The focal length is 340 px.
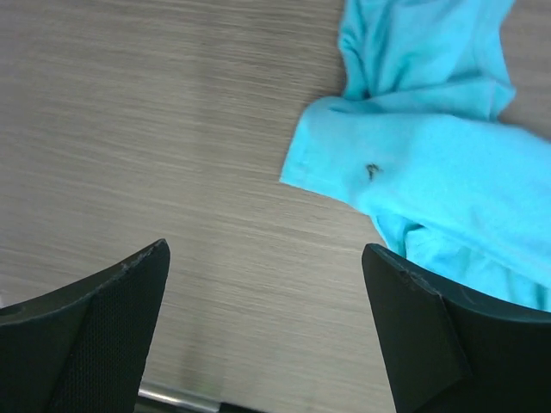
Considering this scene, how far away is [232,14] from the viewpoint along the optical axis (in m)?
0.238

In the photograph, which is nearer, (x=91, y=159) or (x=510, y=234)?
(x=510, y=234)

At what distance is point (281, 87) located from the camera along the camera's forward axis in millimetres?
251

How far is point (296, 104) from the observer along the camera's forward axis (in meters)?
0.253

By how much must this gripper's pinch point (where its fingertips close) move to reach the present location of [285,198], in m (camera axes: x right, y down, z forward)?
(0.011, -0.027, 0.132)

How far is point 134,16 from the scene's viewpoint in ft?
0.823

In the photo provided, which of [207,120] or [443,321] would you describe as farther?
[207,120]

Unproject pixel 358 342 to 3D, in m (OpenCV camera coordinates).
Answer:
(0.079, 0.128, 0.322)

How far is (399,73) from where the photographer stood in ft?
0.719

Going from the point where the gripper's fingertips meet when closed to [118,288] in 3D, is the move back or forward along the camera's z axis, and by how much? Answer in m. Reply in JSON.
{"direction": "back", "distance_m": 0.051}

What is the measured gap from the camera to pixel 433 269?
0.868ft

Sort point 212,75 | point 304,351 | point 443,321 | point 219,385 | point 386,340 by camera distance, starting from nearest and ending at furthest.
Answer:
point 443,321
point 386,340
point 212,75
point 304,351
point 219,385

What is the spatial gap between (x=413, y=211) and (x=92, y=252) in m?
0.306

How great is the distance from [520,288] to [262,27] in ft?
0.906

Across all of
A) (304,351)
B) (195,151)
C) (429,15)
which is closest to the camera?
(429,15)

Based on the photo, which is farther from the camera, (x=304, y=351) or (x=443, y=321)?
(x=304, y=351)

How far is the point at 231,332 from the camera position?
34.6 cm

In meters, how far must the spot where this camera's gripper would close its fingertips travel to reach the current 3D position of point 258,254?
0.159

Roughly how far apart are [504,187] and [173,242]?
0.274m

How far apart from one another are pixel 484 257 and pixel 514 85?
124 mm

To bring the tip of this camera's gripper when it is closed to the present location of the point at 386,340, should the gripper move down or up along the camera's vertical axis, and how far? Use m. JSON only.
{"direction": "down", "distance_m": 0.029}

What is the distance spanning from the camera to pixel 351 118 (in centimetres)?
22.9

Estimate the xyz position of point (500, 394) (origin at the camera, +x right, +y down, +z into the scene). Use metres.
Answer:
(0.044, 0.037, 0.066)

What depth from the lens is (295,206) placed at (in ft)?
0.927

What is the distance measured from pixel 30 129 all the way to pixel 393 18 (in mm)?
313

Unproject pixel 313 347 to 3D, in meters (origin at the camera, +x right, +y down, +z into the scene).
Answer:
(0.037, 0.138, 0.334)

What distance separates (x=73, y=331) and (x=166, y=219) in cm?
24.2
